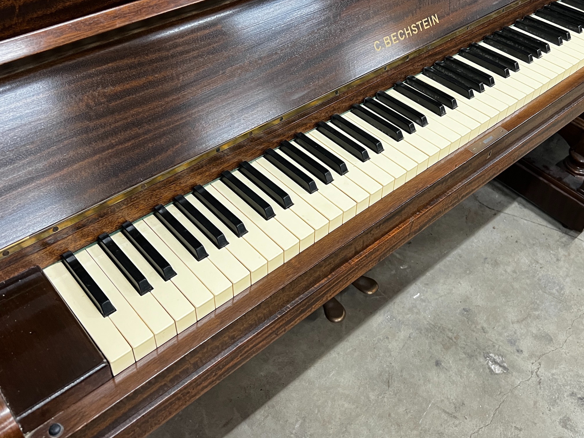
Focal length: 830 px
How far should the jaws open to grab the white piano key at (92,319) (inches)? Roughly is fine. Number only. 1
